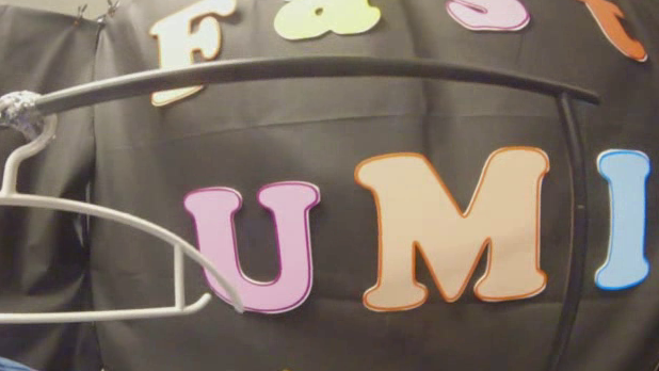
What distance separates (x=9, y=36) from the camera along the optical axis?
53.9cm

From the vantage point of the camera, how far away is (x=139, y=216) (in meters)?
0.73

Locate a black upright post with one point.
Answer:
(572, 270)

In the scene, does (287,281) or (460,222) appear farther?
(287,281)

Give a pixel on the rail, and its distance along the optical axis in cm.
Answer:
(316, 69), 22.8 cm

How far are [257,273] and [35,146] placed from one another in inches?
20.93

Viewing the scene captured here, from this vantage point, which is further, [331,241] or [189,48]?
[189,48]

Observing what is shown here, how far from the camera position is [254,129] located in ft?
2.23

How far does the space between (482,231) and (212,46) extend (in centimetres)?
74.5

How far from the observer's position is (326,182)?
0.63 meters

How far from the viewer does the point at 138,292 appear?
2.274 feet

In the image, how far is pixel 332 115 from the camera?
2.107 feet

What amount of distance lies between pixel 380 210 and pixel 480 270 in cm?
22.4

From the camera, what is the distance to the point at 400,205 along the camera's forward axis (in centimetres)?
58.3

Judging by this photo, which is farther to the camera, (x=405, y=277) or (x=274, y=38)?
(x=274, y=38)

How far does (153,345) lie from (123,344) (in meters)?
0.12

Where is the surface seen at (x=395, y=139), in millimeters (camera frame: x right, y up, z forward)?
(121, 97, 610)

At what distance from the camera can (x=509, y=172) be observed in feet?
1.81

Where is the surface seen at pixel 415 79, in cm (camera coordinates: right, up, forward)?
(17.2, 23.2, 61.5)
